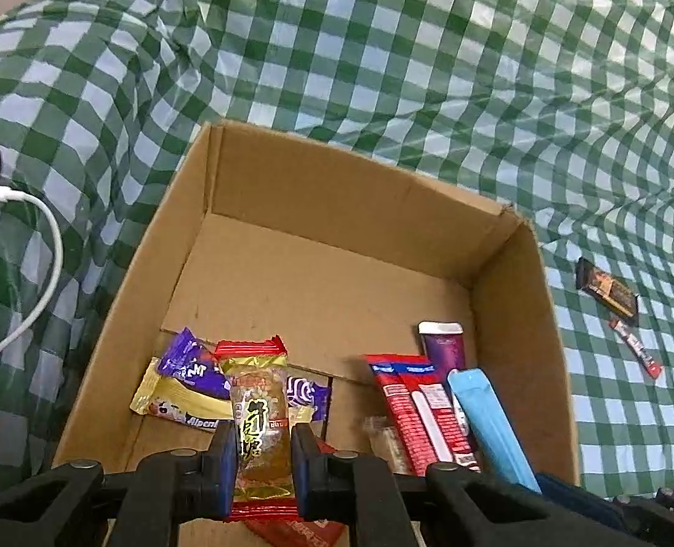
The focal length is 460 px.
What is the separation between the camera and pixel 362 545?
0.206 feet

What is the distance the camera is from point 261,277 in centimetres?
37.8

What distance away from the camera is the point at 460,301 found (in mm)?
429

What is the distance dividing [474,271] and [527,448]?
186mm

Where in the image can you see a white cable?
(55, 273)

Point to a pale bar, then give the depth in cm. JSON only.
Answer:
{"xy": [387, 443], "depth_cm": 29.4}

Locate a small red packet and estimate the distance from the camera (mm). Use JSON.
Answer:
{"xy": [298, 536], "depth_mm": 249}

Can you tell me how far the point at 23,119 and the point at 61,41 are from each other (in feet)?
0.402

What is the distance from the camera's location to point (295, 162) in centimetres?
36.0

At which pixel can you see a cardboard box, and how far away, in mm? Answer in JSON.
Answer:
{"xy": [513, 305], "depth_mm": 361}

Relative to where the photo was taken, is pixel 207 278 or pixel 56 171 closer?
pixel 56 171

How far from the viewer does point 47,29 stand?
323mm

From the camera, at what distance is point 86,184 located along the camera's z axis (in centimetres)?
30.6

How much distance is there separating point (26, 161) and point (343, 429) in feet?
0.961

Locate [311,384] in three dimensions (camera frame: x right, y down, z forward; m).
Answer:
(-0.018, 0.081, 0.326)

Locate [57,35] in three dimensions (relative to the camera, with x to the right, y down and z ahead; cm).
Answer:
(-24.2, -22.9, 32.2)

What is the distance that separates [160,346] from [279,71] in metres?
0.404

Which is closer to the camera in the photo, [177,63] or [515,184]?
[177,63]

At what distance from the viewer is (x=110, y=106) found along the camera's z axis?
0.350 m

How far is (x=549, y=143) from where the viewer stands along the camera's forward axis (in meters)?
0.592

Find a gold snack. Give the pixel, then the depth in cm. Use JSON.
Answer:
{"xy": [260, 403], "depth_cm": 14.5}

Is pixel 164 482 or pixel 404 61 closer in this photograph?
pixel 164 482
